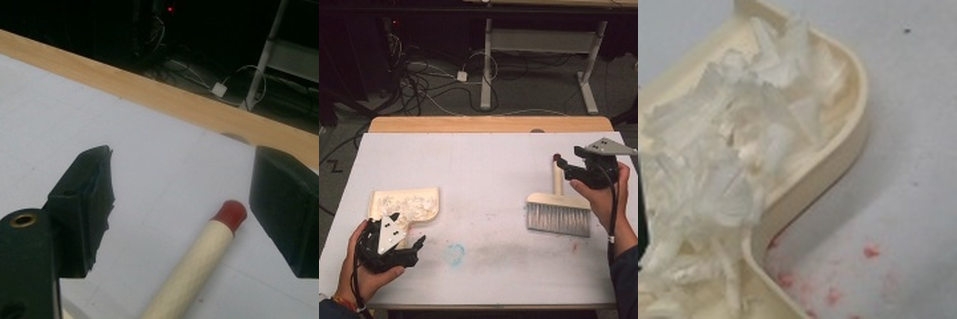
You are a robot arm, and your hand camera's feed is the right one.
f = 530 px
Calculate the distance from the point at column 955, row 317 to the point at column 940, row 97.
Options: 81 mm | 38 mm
81 mm

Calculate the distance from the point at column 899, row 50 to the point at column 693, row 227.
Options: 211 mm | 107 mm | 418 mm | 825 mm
107 mm

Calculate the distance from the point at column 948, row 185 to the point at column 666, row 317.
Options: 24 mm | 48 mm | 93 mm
93 mm

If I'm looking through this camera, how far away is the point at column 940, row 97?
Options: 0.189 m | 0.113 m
0.189 m

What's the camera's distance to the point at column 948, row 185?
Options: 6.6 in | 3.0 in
6.6 in

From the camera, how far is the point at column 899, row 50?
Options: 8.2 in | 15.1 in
8.2 in

